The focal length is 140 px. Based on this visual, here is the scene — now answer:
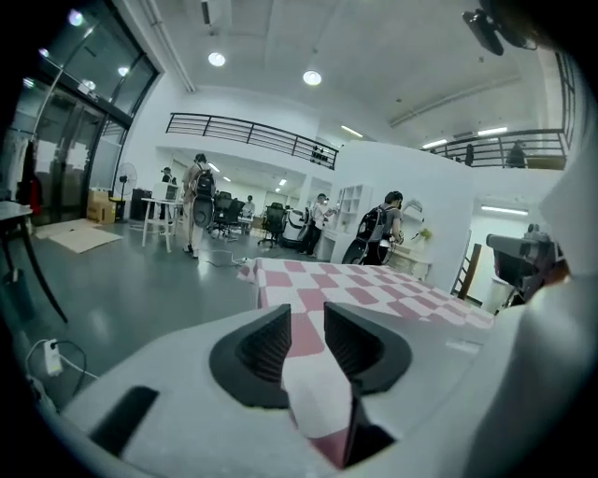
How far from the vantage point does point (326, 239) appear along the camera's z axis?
3.305m

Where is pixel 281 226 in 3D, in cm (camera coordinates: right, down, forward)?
(-59.2, -24.6, 384.8)

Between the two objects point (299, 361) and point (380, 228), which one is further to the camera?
point (380, 228)

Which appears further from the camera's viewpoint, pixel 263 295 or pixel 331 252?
pixel 331 252

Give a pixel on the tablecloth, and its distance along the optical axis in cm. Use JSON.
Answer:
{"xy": [373, 284], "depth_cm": 46.1}

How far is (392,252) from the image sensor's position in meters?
1.663

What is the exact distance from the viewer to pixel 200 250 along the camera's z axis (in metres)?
2.213

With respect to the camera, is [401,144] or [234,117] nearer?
[234,117]

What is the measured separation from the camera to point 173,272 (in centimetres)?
135.8

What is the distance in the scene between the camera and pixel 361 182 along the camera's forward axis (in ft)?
10.618

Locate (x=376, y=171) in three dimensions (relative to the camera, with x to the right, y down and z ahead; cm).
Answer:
(160.5, -141.5, 276.3)

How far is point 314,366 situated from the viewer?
0.534 feet

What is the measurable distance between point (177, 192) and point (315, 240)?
3.037 meters

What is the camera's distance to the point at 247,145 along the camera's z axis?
386.0 cm

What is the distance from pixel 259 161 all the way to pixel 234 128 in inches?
60.30

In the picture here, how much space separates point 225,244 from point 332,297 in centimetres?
318.5

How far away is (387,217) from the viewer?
147.7 cm

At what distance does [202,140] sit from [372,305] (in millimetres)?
5620
